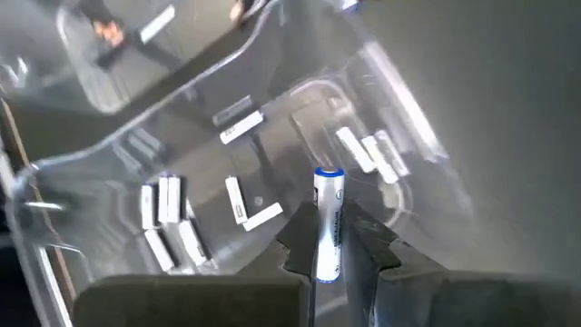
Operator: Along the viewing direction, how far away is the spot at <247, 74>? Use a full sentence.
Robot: The depth of the spot at <247, 74> is 11.3 inches.
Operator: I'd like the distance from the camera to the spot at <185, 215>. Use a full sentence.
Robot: The z-distance from the camera to the spot at <185, 215> is 11.6 inches.
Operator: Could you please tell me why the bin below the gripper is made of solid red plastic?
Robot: It isn't red; it's clear plastic.
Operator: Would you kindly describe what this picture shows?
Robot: A dark gripper holds a white battery with a blue end above a clear plastic bin with more white batteries scattered in it.
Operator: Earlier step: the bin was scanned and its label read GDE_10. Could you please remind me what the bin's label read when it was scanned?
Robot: GDE_10.
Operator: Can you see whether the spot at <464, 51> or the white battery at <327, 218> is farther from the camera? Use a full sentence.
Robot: From the camera's viewpoint, the farther of the spot at <464, 51> and the white battery at <327, 218> is the spot at <464, 51>.
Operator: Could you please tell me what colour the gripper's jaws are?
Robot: Black.
